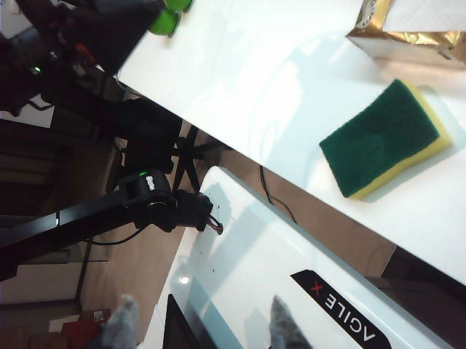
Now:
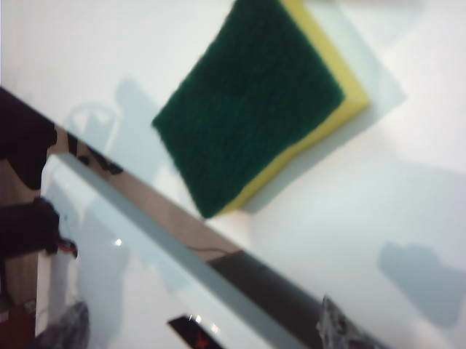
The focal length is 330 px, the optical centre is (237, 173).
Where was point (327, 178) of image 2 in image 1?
[423, 182]
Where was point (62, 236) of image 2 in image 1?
[212, 219]
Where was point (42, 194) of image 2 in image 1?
[201, 190]
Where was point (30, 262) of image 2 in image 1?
[108, 273]
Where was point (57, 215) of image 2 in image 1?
[212, 204]
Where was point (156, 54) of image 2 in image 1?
[321, 109]
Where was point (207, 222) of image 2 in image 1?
[337, 208]
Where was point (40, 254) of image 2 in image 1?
[185, 234]
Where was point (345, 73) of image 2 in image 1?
[440, 127]
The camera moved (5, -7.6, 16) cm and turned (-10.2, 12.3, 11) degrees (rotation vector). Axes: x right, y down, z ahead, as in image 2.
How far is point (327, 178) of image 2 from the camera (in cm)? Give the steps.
Same point in image 1: (423, 182)
Lens distortion: small
With the camera's turn undone = (423, 182) rotated by (10.2, -12.3, -11) degrees = (334, 98)
Shift in y = 98 - 178 = -80 px
Pixels from centre = 98 - 173 = -75 px
Depth = (focal length * move down - pixels from centre * move ahead) / shift = (330 * (-7.6) - (-75) * 16) / (-80) = (-2508 - (-1200)) / (-80) = -1308 / (-80) = 16.4 cm
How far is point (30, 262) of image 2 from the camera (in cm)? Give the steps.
Same point in image 1: (108, 273)
Lens distortion: small
With the camera's turn undone = (108, 273) rotated by (10.2, -12.3, -11) degrees = (45, 250)
Shift in x = 45 - 30 = 15 px
Pixels from centre = 45 - 237 = -192 px
Depth = (focal length * move right - pixels from centre * move ahead) / shift = (330 * 5 - (-192) * 16) / 15 = (1650 - (-3072)) / 15 = 4722 / 15 = 314.8 cm
